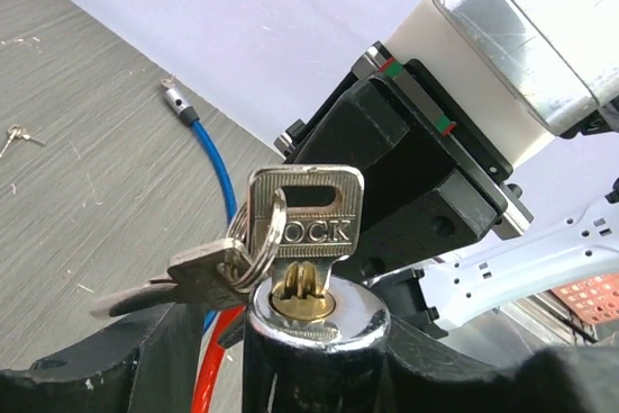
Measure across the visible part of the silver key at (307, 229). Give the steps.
True size ≈ 2.3 cm
Edges: (249, 228), (359, 231)
Size in pixels = √((359 − 249)² + (231 − 228)²) = 110 px
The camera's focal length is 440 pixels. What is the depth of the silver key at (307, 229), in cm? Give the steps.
Distance = focal length × true size ÷ size in pixels = 440 × 2.3 ÷ 110 = 9.2 cm
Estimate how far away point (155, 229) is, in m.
0.536
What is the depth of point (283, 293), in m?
0.094
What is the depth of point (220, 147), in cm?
67.0
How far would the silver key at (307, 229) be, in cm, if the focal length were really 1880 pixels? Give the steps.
Distance = focal length × true size ÷ size in pixels = 1880 × 2.3 ÷ 110 = 39.3 cm
